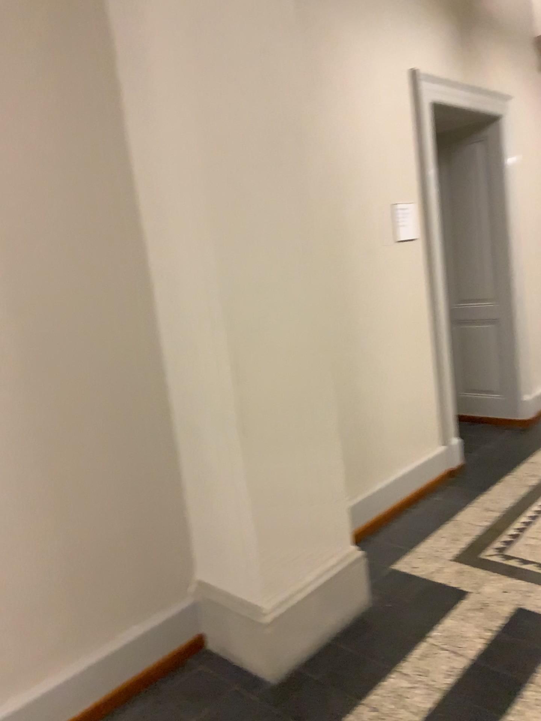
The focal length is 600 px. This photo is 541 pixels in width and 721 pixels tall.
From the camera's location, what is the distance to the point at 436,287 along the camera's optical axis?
3.62 meters

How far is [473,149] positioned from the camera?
182 inches

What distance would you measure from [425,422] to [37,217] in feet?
8.32

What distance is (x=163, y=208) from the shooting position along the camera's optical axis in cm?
215

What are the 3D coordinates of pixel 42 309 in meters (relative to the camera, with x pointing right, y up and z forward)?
(-0.73, 0.14, 1.92)

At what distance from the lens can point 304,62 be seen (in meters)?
2.22

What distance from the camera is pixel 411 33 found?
3.41 meters

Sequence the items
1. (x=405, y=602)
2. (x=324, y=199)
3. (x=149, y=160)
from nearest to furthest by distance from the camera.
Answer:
(x=149, y=160)
(x=324, y=199)
(x=405, y=602)

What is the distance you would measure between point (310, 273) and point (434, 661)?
1470 mm

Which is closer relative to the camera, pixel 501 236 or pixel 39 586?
pixel 39 586

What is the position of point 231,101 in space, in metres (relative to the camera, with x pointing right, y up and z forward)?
(-0.12, 0.82, 1.95)

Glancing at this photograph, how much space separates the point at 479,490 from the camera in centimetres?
351

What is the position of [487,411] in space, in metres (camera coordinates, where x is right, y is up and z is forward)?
(1.76, -0.47, 4.82)

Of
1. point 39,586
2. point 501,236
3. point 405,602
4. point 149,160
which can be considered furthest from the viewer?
point 501,236

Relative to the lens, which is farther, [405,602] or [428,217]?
[428,217]

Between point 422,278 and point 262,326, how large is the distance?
1780 millimetres

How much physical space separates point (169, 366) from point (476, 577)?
1.64 m

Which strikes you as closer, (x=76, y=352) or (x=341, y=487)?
(x=76, y=352)

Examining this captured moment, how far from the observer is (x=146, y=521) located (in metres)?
2.21

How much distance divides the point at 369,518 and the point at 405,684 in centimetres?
116

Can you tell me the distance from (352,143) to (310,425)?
157 centimetres

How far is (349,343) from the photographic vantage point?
2.81 metres

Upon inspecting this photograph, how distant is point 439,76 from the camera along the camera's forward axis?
363cm
